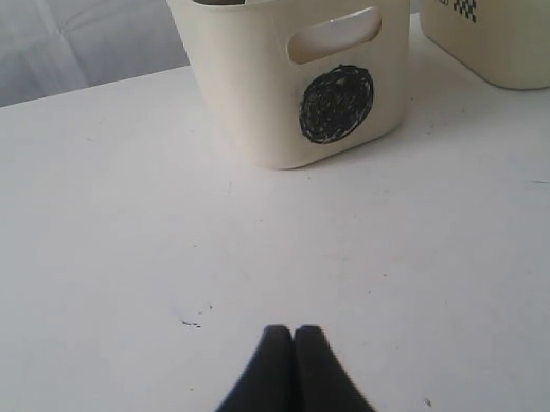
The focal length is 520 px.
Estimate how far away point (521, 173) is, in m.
0.41
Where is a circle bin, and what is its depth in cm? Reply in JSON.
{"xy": [300, 94], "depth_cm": 41.2}
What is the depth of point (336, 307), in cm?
33.3
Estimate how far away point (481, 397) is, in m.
0.27
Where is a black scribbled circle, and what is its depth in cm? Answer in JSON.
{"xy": [337, 100], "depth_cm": 42.9}
